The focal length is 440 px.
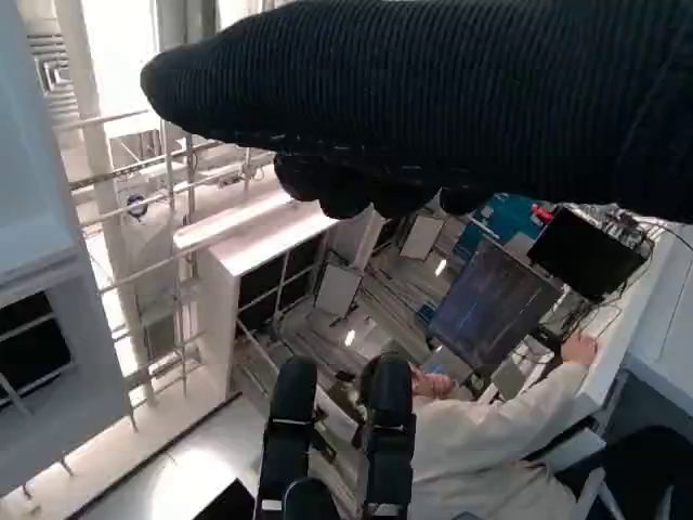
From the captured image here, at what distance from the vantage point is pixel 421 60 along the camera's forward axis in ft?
0.193

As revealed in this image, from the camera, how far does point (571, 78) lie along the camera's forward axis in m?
0.052

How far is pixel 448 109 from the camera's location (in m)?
0.060

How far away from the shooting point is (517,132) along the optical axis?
5.7 cm

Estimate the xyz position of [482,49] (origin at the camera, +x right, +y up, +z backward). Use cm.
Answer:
(1.8, 2.7, -5.6)

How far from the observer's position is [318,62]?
0.211 feet

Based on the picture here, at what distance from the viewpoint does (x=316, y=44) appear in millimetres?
64

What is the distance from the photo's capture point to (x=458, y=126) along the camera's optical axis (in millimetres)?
60

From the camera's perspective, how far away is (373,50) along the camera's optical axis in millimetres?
61

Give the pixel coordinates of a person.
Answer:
(487,443)
